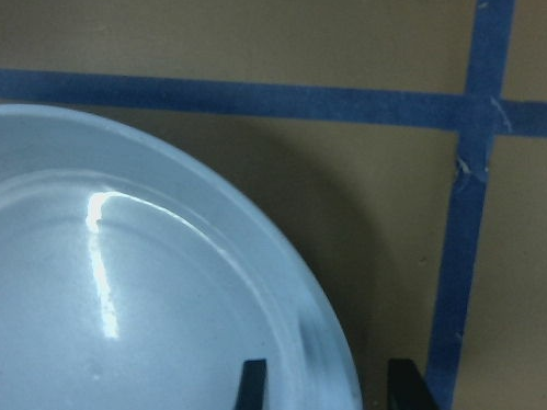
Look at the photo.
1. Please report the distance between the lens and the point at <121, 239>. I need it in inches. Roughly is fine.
7 in
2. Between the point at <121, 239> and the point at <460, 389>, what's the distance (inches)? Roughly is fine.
5 in
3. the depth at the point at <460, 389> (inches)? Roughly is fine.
6 in
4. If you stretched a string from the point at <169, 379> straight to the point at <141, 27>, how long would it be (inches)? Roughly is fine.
5 in
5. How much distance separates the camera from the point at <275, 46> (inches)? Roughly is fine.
6 in
